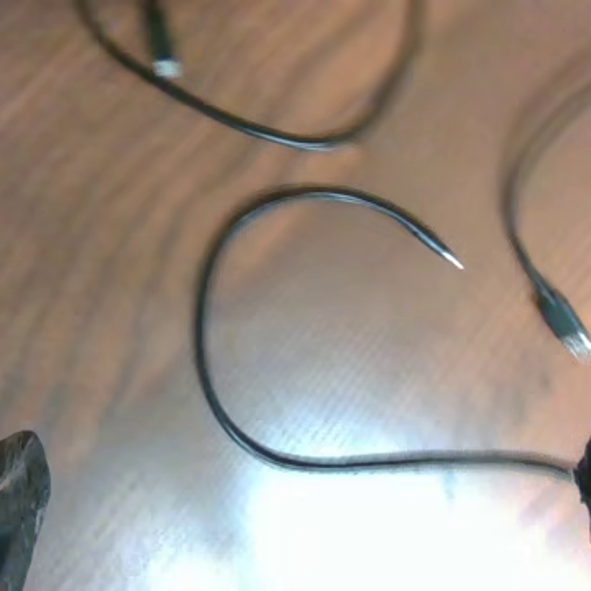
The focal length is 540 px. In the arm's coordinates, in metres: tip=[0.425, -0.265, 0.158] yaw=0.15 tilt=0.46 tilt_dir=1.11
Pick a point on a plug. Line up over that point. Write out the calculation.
Plug: at (565, 325)
Going straight down, the gripper lands at: (210, 346)
Error right in the picture ≈ 0.203 m
Error up in the picture ≈ 0.006 m
Picture right, in the arm's axes = (cos(yaw), sin(yaw)) = (cos(0.15), sin(0.15)) = (0.989, 0.149)
Picture up, in the arm's axes = (-sin(yaw), cos(yaw)) = (-0.149, 0.989)
Move = error right · picture right + error up · picture up = 0.203 · (0.989, 0.149) + 0.006 · (-0.149, 0.989) = (0.200, 0.036) m
Target = tip + move = (0.425, -0.265) + (0.200, 0.036) = (0.625, -0.229) m
Distance to move = √(0.200² + 0.036²) = 0.203 m
Lined up already (within 0.02 m)? 0.203 ≥ 0.02, so no
